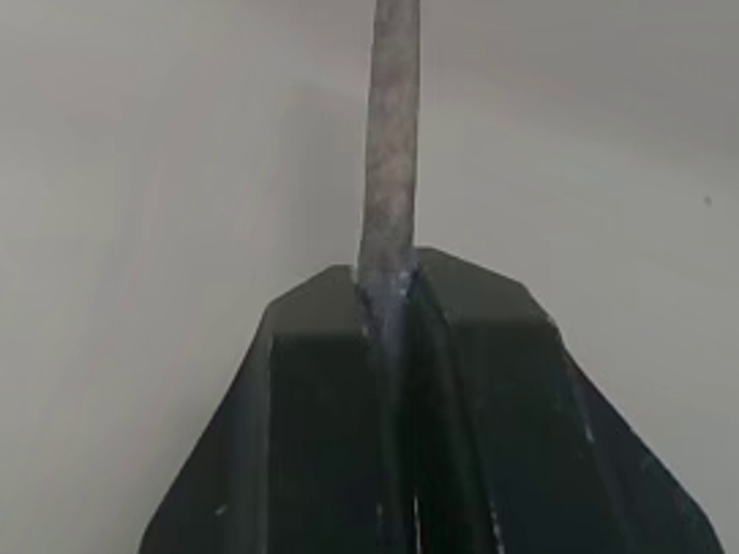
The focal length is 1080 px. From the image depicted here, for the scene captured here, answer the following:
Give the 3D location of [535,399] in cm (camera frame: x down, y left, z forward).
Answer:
(0.8, -1.1, 7.1)

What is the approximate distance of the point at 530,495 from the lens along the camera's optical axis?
0.214 ft

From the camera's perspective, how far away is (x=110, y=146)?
125 mm

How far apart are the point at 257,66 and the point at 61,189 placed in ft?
0.097

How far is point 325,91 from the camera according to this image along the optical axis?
0.132 meters

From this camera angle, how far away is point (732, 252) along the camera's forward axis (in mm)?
133

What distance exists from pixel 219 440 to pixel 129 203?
0.054 m

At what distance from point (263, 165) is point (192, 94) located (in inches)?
0.55

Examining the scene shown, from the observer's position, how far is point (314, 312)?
3.22 inches

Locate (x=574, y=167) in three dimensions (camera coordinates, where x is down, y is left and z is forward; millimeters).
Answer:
(-14, -25, 134)

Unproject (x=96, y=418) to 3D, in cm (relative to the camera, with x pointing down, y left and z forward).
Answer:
(1.4, 2.8, 10.8)

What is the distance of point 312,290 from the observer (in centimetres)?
8.8

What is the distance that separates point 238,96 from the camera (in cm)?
13.1

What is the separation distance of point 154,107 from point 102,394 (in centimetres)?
3.8

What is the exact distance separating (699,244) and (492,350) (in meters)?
0.066

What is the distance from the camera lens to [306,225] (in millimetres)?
122

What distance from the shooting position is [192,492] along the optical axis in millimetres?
70

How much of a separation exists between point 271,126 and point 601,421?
69 millimetres
